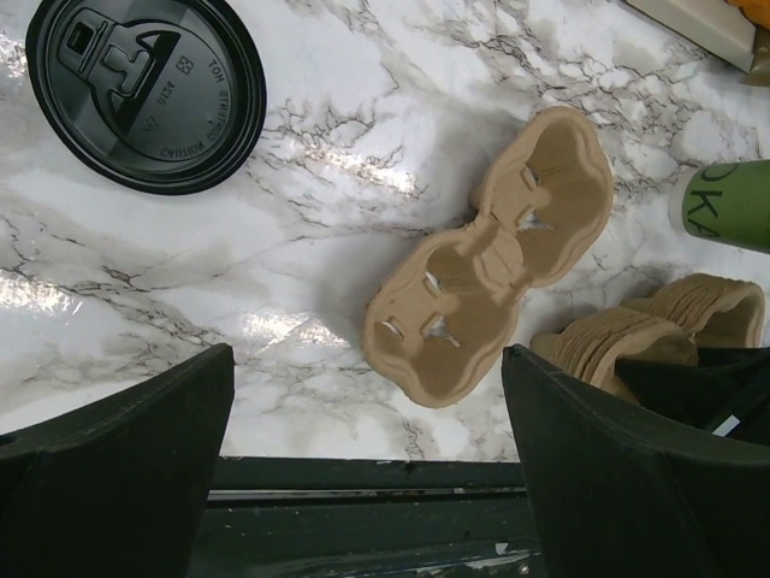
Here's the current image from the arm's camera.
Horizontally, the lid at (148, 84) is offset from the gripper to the left.
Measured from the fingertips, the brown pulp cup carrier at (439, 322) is 20 centimeters away.
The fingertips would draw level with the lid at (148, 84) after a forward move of 12 centimeters.
